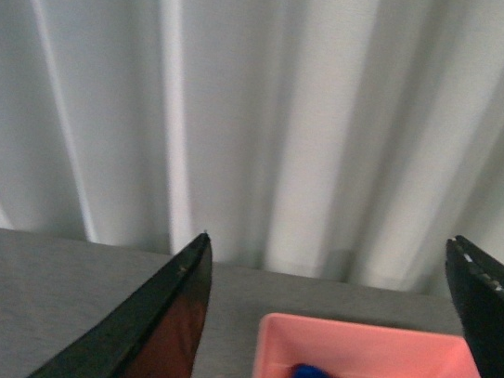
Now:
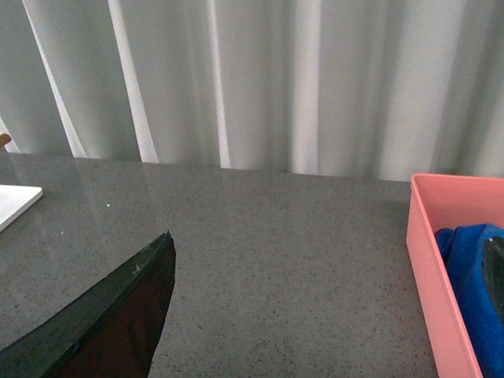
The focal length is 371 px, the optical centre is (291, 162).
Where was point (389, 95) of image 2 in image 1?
[274, 190]
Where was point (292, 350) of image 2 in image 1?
out of view
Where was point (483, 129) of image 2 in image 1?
[373, 232]
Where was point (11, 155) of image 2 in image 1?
out of view
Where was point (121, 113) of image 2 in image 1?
out of view
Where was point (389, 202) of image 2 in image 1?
[261, 308]
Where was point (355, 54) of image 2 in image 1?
[233, 150]
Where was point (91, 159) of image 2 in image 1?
out of view
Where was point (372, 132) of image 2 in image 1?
[259, 219]
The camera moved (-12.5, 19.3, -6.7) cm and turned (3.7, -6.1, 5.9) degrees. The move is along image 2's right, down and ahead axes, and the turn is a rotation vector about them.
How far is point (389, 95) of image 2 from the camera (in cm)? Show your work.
Same point in image 1: (274, 190)
Lens distortion: small
With the camera's turn undone = (274, 190) rotated by (-3.7, 6.1, -5.9) degrees = (318, 214)
Disparity in y = 214 - 95 = 119 px
Pixels from centre = 214 - 162 = 52 px
Depth = (focal length × move down - pixels from centre × move ahead) / disparity = (371 × 19.3 - 52 × (-6.7)) / 119 = (7160.3 - (-348.4)) / 119 = 7508.7 / 119 = 63.1 cm
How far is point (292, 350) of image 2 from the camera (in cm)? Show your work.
Same point in image 1: out of view, so can't triangulate
Estimated depth ≈ 38.5 cm
